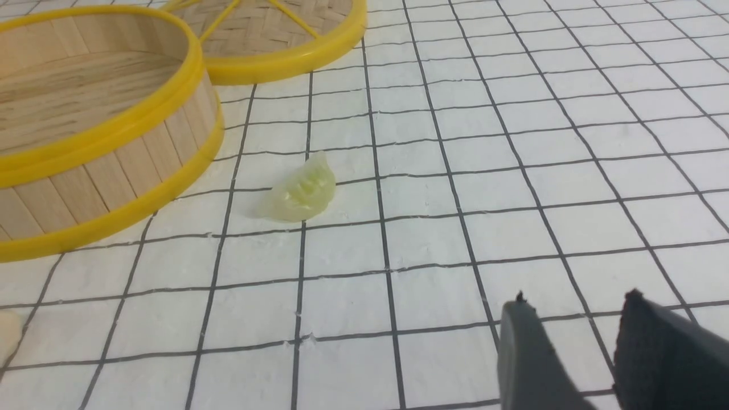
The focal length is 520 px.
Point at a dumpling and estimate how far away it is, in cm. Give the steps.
Pixel: (299, 191)
Endpoints: (272, 219), (332, 171)
Apparent size = √((332 - 272)² + (219 - 171)²) = 77 px
Physical size ≈ 4.9 cm
Distance = focal length · physical size / apparent size = 520 · 4.9 / 77 = 33.1 cm
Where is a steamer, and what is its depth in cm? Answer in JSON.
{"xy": [103, 142], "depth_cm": 29.2}
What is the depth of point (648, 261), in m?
0.278
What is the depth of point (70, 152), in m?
0.284
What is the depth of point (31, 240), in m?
0.304
